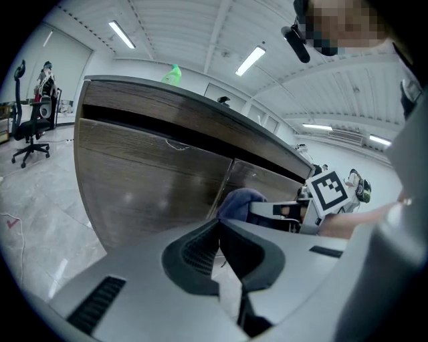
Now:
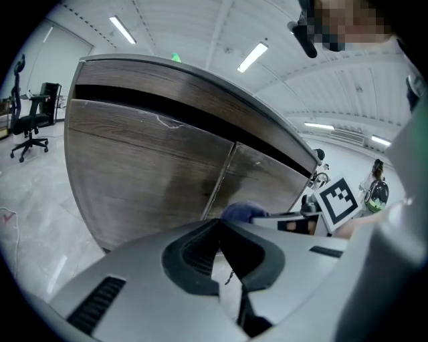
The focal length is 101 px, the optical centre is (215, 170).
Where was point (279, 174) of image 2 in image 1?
[275, 183]
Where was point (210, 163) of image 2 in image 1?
[212, 178]
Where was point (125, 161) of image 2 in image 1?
[137, 178]
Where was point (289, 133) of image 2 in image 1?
[283, 147]
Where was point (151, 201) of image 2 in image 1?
[161, 210]
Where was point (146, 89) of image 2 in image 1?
[154, 115]
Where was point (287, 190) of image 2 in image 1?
[283, 196]
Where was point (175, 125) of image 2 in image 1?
[182, 148]
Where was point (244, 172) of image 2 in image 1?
[242, 183]
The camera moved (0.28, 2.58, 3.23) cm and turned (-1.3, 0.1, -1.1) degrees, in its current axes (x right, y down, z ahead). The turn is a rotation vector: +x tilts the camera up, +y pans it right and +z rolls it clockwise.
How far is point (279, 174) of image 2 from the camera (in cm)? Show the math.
Match in image 1: (275, 183)
Lens distortion: too large to triangulate
Depth by eye ~ 26.6 cm
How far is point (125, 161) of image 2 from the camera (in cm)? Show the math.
Match in image 1: (137, 178)
Lens distortion: too large to triangulate
Depth by eye ~ 15.3 cm
